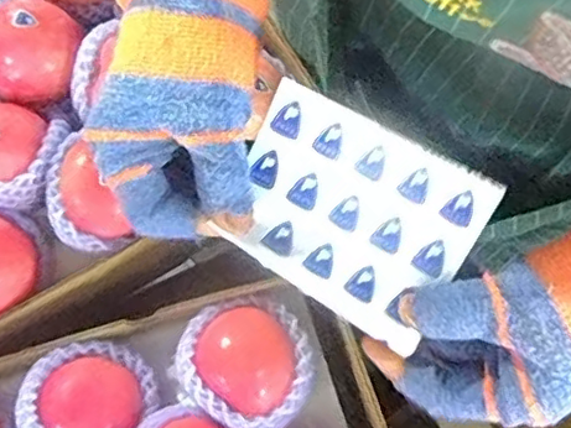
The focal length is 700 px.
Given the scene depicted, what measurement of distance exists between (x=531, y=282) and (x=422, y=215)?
0.050 metres

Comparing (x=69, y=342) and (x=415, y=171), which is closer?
(x=415, y=171)

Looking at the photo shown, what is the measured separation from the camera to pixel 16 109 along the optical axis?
54.4 centimetres

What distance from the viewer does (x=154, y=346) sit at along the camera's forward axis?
54.6 centimetres

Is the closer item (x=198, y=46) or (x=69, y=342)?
(x=198, y=46)

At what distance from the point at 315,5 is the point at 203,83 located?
0.164 m

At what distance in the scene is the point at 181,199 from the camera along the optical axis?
0.292 m

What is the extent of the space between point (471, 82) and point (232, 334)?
0.263 meters

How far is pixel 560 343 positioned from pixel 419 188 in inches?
3.17

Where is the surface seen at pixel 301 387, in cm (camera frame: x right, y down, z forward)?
(1.2, 12.5, 49.9)

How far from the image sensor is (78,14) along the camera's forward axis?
592mm

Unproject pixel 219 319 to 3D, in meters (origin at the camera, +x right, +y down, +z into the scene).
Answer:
(-0.049, 0.079, 0.517)

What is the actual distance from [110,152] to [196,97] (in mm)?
42

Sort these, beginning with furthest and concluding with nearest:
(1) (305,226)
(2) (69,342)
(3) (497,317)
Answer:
(2) (69,342) > (1) (305,226) > (3) (497,317)

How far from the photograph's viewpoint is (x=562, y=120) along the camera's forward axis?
12.85 inches

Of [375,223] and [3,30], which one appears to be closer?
[375,223]

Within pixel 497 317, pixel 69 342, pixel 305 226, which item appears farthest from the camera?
pixel 69 342

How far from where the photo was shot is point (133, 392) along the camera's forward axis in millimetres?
514

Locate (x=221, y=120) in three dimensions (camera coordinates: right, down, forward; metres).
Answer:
(-0.026, -0.038, 0.280)

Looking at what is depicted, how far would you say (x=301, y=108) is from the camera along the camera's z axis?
29.2 cm

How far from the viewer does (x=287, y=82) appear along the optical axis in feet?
0.957

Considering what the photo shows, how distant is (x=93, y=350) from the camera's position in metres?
0.520

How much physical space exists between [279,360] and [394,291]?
22.6 cm
